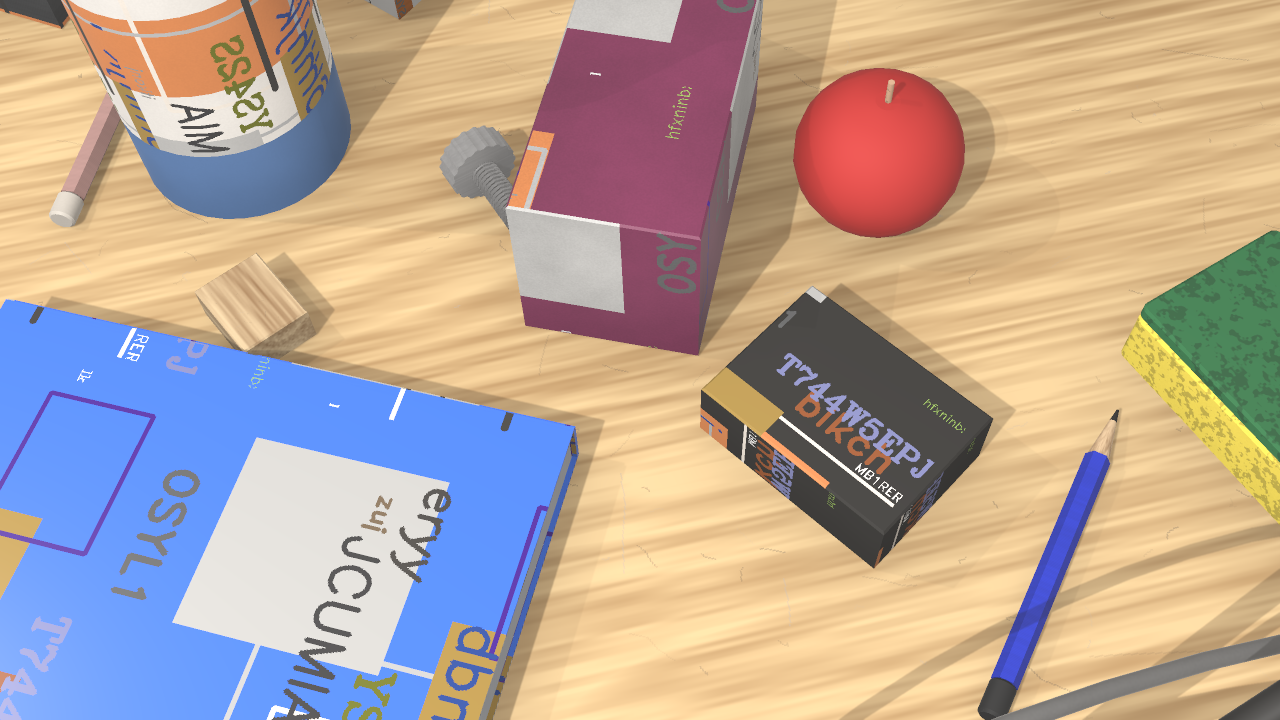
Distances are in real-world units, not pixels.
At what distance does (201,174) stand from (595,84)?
0.165m

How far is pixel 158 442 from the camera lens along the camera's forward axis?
509 mm

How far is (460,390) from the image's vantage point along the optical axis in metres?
0.543

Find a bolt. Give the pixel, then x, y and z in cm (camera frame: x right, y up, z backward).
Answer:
(480, 167), at (-6.4, 7.8, -57.4)

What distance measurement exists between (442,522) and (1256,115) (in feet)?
1.256

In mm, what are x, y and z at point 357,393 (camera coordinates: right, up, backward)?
(-102, -12, -517)

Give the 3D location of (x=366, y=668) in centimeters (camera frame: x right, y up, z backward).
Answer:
(-8.9, -10.0, -46.3)

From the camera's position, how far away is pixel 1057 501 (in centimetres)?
51.3

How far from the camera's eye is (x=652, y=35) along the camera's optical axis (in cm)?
53.1

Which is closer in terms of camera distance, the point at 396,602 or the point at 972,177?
the point at 396,602

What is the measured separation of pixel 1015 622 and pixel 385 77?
13.80 inches

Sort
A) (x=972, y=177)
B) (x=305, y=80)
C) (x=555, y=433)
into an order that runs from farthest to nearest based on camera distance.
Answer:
(x=972, y=177) > (x=305, y=80) > (x=555, y=433)

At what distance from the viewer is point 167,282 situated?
0.572 metres

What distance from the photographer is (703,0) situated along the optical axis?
21.26 inches

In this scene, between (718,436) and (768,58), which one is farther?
(768,58)

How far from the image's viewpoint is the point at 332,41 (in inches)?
25.11

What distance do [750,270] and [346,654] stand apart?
8.58 inches

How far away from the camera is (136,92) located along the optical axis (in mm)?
527
